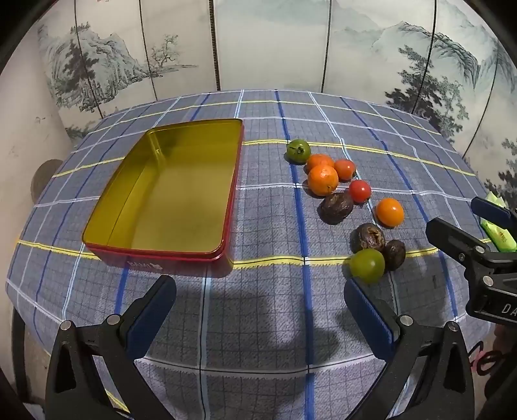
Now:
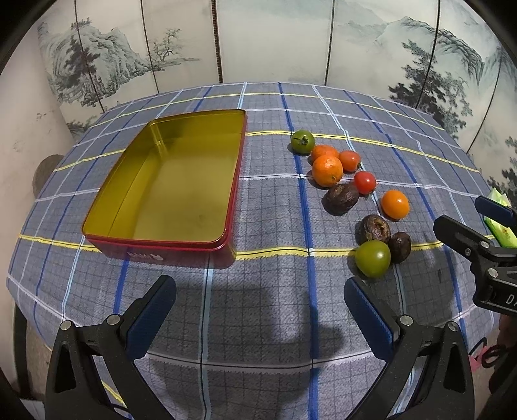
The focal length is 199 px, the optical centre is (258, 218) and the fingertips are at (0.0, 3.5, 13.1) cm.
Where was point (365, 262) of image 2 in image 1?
[359, 270]
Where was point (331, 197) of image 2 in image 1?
[326, 206]
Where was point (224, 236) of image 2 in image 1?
[221, 247]
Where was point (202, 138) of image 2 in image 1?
[200, 147]
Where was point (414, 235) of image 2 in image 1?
[408, 242]
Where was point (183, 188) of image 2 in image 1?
[181, 198]
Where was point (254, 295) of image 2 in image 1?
[251, 304]
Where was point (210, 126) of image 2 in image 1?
[207, 135]
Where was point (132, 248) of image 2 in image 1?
[132, 257]
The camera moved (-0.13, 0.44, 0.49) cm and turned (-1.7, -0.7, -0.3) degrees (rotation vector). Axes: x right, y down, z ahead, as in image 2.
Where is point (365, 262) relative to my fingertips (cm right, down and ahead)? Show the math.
Match in image 1: (359, 270)
Lens distortion: too large to triangulate
Estimated depth ≈ 16.0 cm
Right of the camera ≈ 9.8 cm
Down from the camera ≈ 4.0 cm
Offset = (right, down, depth) − fingertips = (9.8, 4.0, 16.0) − (0.0, 3.5, 13.1) = (9.8, 0.5, 2.9) cm
Between the fingers? no
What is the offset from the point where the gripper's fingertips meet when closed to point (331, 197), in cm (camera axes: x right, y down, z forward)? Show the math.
Match in image 1: (326, 206)
Lens distortion: small
Corrected for the turn = (326, 206) rotated by (1.7, 0.7, 0.3) degrees = (329, 200)
Parallax in y = 200 − 197 = 3 px, too small to triangulate
Estimated depth ≈ 21.4 cm
Right of the camera ≈ 8.2 cm
Down from the camera ≈ -2.4 cm
Offset = (right, down, depth) − fingertips = (8.2, -2.4, 21.4) − (0.0, 3.5, 13.1) = (8.2, -5.9, 8.3) cm
Between the fingers? no
